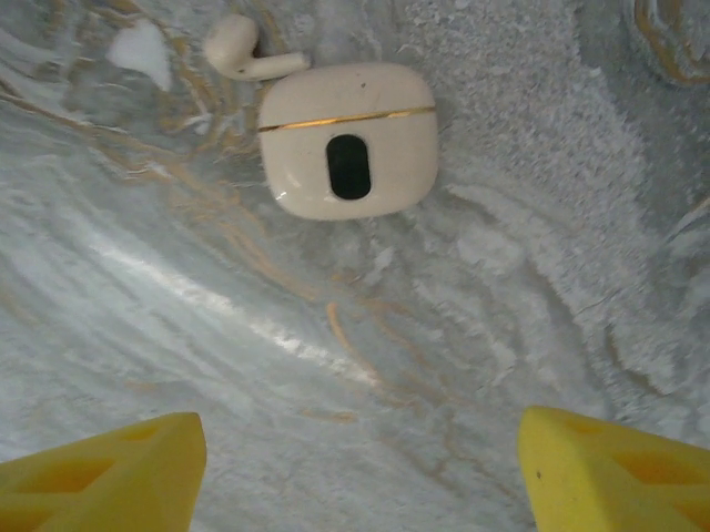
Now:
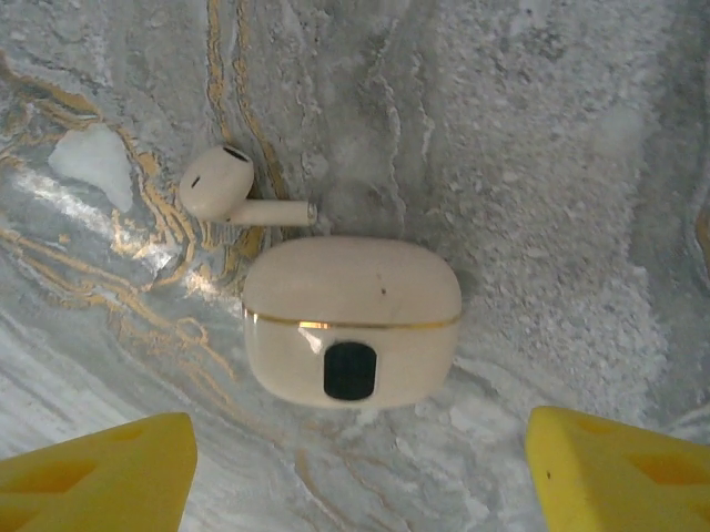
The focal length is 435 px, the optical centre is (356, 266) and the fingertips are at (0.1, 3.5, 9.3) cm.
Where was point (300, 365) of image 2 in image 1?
[307, 165]
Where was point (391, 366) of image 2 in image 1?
[381, 156]
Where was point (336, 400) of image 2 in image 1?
[344, 201]
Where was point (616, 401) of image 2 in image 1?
[609, 212]
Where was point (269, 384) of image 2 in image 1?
[286, 199]
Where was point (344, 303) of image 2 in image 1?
[333, 101]
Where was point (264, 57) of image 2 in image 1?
out of view
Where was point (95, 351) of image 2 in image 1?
[152, 224]
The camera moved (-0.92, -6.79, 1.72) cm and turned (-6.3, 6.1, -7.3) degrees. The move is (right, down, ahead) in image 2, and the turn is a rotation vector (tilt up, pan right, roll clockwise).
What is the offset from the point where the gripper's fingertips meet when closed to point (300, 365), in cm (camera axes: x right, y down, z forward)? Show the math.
Same point in image 1: (307, 165)
Lens distortion: small
Without the rotation = (307, 165) rotated by (6.3, -6.1, 7.3) degrees = (274, 102)
Parallax in y = 102 − 365 = -263 px
Pixels from centre = 102 − 266 = -164 px
Depth = (focal length × move down − pixels from centre × move ahead) ÷ parallax = (435 × (-6.79) − (-164) × 1.72) ÷ (-263) = (-2953.65 − (-282.08)) ÷ (-263) = -2671.57 ÷ (-263) = 10.2 cm
Right of the camera = (x − centre x) × depth ÷ focal length = (300 − 356) × 10.2 ÷ 435 = -1.3 cm
Down from the camera = (y − centre y) × depth ÷ focal length = (365 − 266) × 10.2 ÷ 435 = 2.3 cm
Offset = (right, down, depth) − fingertips = (-1.3, 2.3, 10.2) − (0.1, 3.5, 9.3) = (-1.4, -1.2, 0.9) cm
If I closed now, would that point be between the fingertips? maybe
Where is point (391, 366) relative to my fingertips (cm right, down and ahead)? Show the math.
Same point in image 1: (381, 156)
Lens distortion: small
Without the rotation = (381, 156) rotated by (6.3, -6.1, 7.3) degrees = (352, 105)
Parallax in y = 105 − 366 = -261 px
Pixels from centre = 105 − 266 = -161 px
Depth = (focal length × move down − pixels from centre × move ahead) ÷ parallax = (435 × (-6.79) − (-161) × 1.72) ÷ (-261) = (-2953.65 − (-276.92)) ÷ (-261) = -2676.73 ÷ (-261) = 10.3 cm
Right of the camera = (x − centre x) × depth ÷ focal length = (391 − 356) × 10.3 ÷ 435 = 0.8 cm
Down from the camera = (y − centre y) × depth ÷ focal length = (366 − 266) × 10.3 ÷ 435 = 2.4 cm
Offset = (right, down, depth) − fingertips = (0.8, 2.4, 10.3) − (0.1, 3.5, 9.3) = (0.7, -1.1, 1.0) cm
If I closed now, would that point be between the fingertips? maybe
